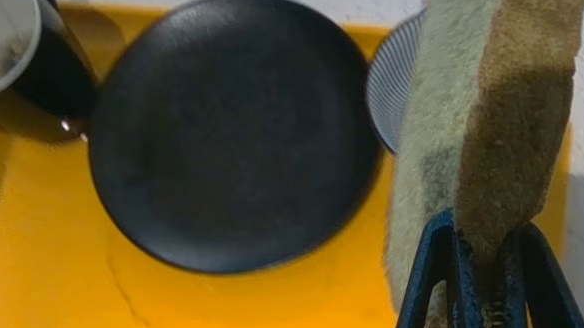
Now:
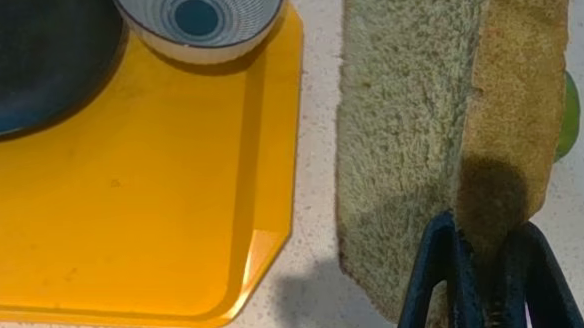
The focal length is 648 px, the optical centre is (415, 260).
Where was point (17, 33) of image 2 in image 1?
[283, 158]
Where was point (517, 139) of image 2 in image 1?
moved
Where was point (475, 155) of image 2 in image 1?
moved
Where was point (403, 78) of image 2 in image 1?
moved
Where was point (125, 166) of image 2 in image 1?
[380, 292]
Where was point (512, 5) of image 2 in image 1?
moved
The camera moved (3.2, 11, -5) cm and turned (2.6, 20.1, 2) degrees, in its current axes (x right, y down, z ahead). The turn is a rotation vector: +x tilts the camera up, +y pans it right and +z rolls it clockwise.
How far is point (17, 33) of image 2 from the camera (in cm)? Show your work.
In image 1: (283, 158)
Lens distortion: small
With the camera's turn undone = (283, 158) rotated by (-2.6, -20.1, -2) degrees = (14, 185)
Parallax in y = 185 - 33 = 152 px
Pixels from centre = 185 - 260 = -75 px
Depth = (focal length * move down - pixels from centre * move ahead) / parallax = (648 * 11 - (-75) * (-5)) / 152 = (7128 - 375) / 152 = 6753 / 152 = 44.4 cm
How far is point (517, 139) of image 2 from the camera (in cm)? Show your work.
In image 1: it moved, so can't triangulate
Estimated depth ~ 12.3 cm
